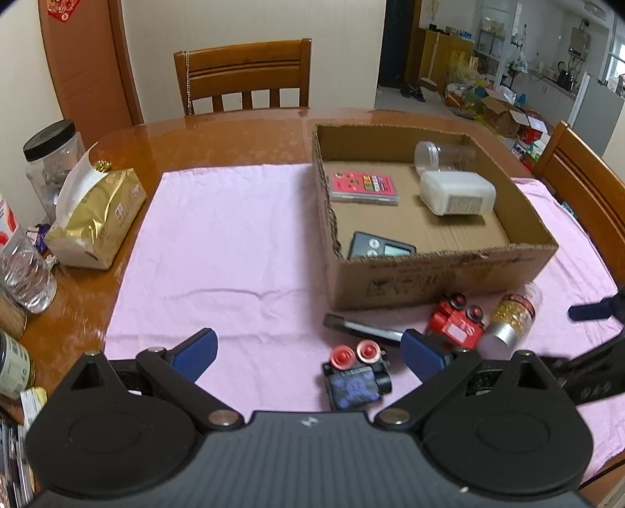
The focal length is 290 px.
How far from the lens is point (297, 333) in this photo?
0.827ft

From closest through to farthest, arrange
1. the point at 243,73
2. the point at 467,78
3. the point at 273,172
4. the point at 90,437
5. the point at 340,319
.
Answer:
the point at 90,437, the point at 340,319, the point at 273,172, the point at 243,73, the point at 467,78

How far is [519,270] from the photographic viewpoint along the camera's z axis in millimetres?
243

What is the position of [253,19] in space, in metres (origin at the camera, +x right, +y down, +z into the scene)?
(-0.356, -1.566, 1.360)

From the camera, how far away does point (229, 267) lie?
0.964 ft

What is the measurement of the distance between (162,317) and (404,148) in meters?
0.392

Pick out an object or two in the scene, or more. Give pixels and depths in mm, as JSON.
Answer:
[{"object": "wooden table", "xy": [218, 141], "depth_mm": 469}, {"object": "open cardboard box", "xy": [442, 273], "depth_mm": 231}, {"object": "white plastic container", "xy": [456, 193], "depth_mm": 297}, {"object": "pink card pack", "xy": [364, 187], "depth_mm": 344}, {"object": "blue toy car", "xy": [356, 376], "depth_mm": 201}, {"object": "gold tissue pack", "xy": [97, 218], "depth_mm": 267}]

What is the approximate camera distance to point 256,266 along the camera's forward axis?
0.296 meters

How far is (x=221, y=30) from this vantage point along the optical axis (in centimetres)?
138.6

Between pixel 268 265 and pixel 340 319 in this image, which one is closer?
pixel 340 319

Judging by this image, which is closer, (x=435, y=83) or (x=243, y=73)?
(x=243, y=73)

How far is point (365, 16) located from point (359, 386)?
6.959 feet

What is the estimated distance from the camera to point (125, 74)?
1.385 meters

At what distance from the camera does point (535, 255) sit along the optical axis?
0.227m

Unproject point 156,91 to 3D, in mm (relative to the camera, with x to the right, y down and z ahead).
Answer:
(-1118, -1258, 1644)

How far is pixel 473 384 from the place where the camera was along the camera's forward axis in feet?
0.264

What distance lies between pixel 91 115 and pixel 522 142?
12.771 ft

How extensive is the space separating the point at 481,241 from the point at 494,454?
0.325 metres
